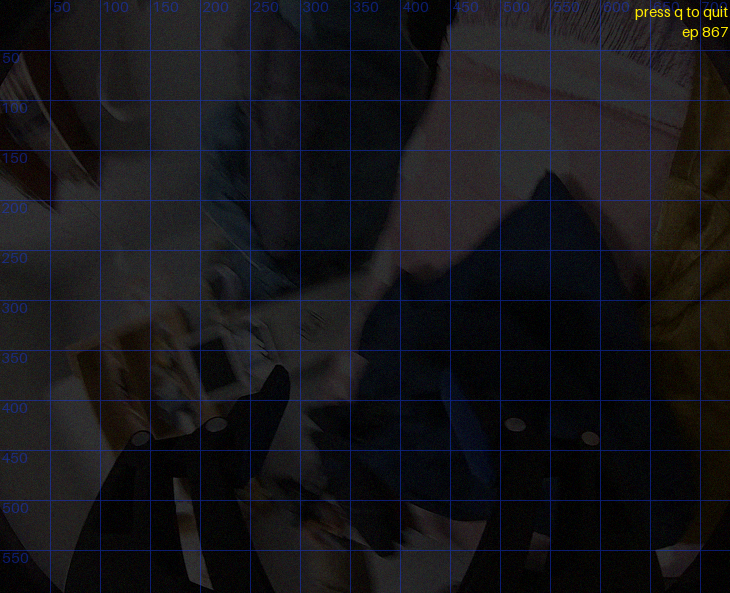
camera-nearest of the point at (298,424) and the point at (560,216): point at (560,216)
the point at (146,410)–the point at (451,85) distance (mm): 1983
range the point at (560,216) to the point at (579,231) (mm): 17
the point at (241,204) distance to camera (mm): 1377
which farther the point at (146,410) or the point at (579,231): point at (146,410)
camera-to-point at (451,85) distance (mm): 197
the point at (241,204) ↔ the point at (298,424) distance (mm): 1324
